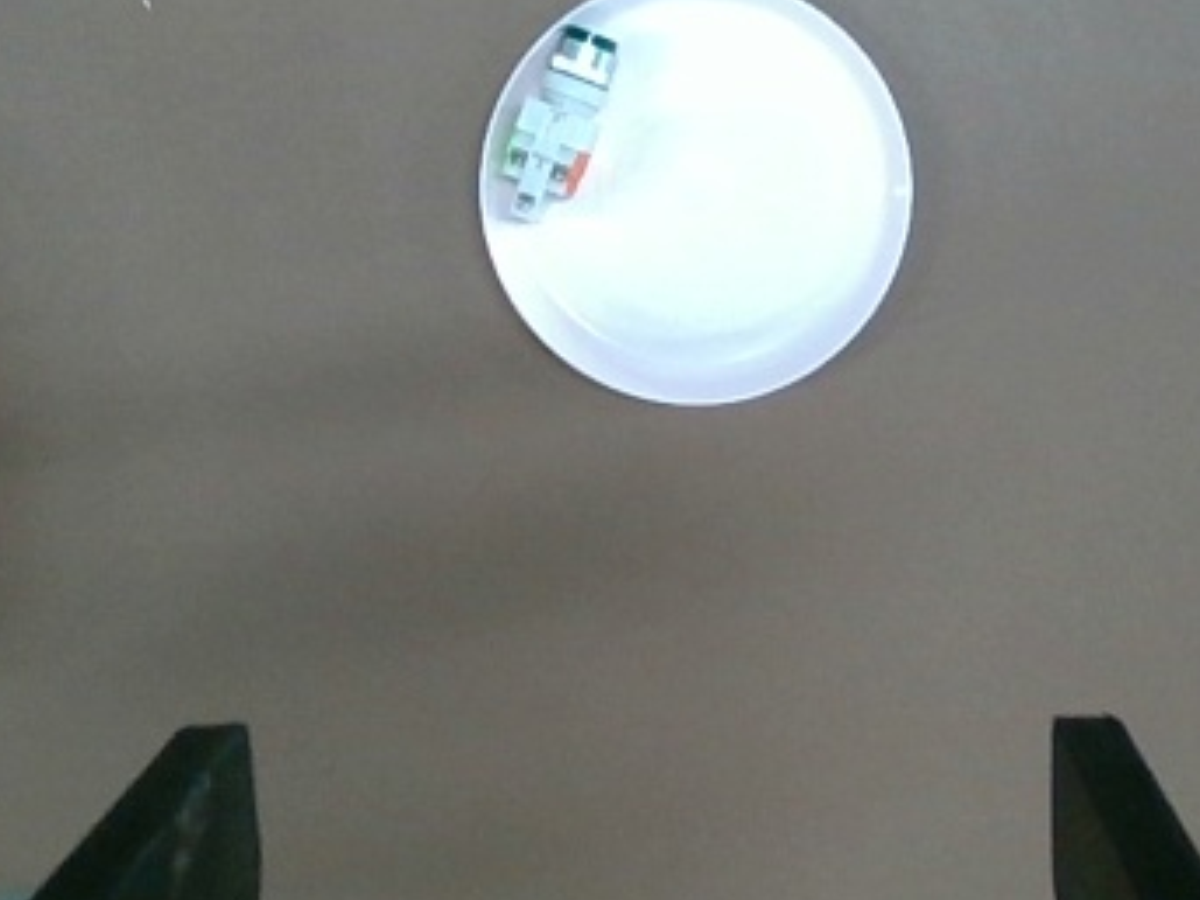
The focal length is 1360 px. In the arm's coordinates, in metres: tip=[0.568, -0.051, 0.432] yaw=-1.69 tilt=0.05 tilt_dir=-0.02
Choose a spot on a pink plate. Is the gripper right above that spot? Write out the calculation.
Pink plate: at (774, 316)
Spot straight below the gripper: (715, 326)
Error right in the picture ~ 0.027 m
Error up in the picture ~ 0.003 m
Picture right, in the arm's axes = (cos(yaw), sin(yaw)) = (cos(-1.69), sin(-1.69)) = (-0.119, -0.993)
Picture up, in the arm's axes = (-sin(yaw), cos(yaw)) = (0.993, -0.119)
Move = error right * picture right + error up * picture up = 0.027 * (-0.119, -0.993) + 0.003 * (0.993, -0.119) = (0.000, -0.027) m
Goal = tip + move = (0.568, -0.051) + (0.000, -0.027) = (0.568, -0.078) m
Distance to move = sqrt(0.000**2 + (-0.027)**2) = 0.027 m
Lined up (within 0.02 m)? 0.027 >= 0.02, so no
